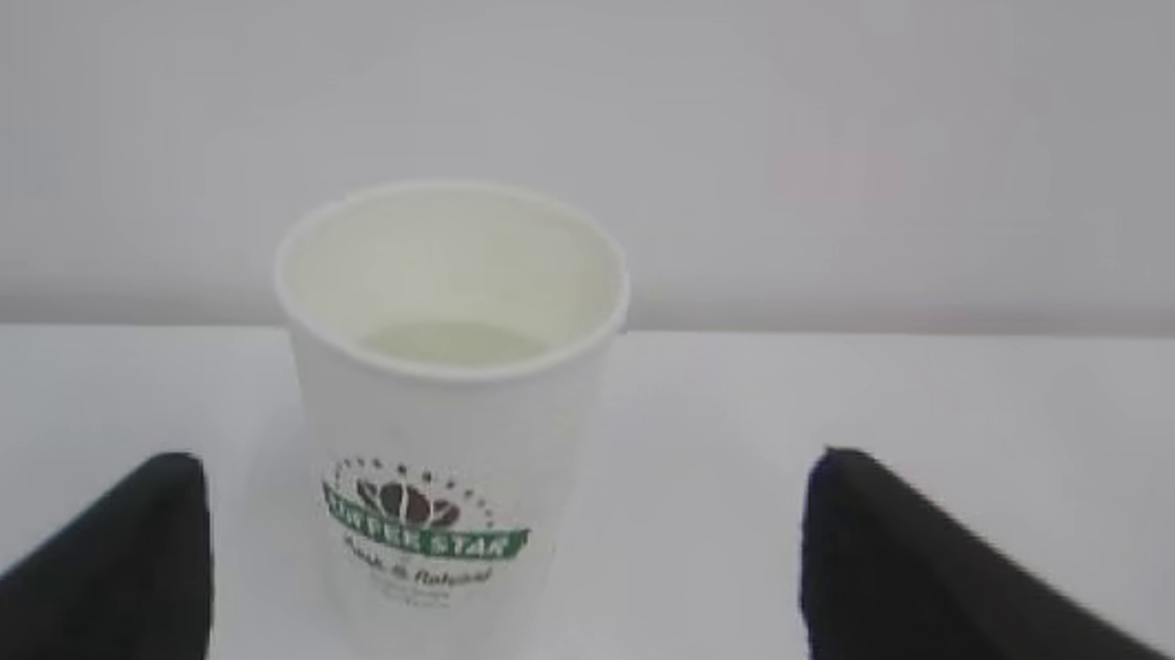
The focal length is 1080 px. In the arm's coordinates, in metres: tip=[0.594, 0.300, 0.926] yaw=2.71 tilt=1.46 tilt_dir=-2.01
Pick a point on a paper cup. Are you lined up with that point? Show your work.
Paper cup: pixel (453, 310)
Where the gripper would land if lowered straight down: below the picture
Gap right in the picture ≈ -0.007 m
Gap up in the picture ≈ 0.172 m
Picture right, in the arm's axes = (cos(yaw), sin(yaw)) = (cos(2.71), sin(2.71)) = (-0.908, 0.418)
Picture up, in the arm's axes = (-sin(yaw), cos(yaw)) = (-0.418, -0.908)
Move = gap right × picture right + gap up × picture up = -0.007 × (-0.908, 0.418) + 0.172 × (-0.418, -0.908) = (-0.066, -0.159) m
Goal = tip + move = (0.594, 0.300) + (-0.066, -0.159) = (0.528, 0.141) m
Length of the move = √((-0.066)² + (-0.159)²) = 0.172 m
Lined up (within 0.02 m)? 0.172 ≥ 0.02, so no
